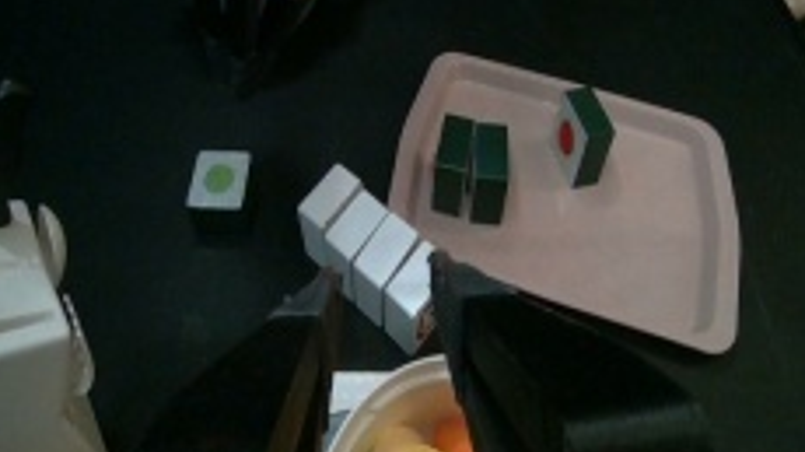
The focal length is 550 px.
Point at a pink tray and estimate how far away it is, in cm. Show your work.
Pixel: (628, 240)
Opposite edges: (405, 134), (740, 249)
Size in pixels = √((740 − 405)² + (249 − 134)²) = 354 px
Physical size ≈ 24.4 cm
Depth = focal length × physical size ÷ size in pixels = 550 × 24.4 ÷ 354 = 37.9 cm
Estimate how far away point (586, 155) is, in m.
0.398
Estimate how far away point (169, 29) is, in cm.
51.5
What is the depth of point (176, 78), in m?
0.483
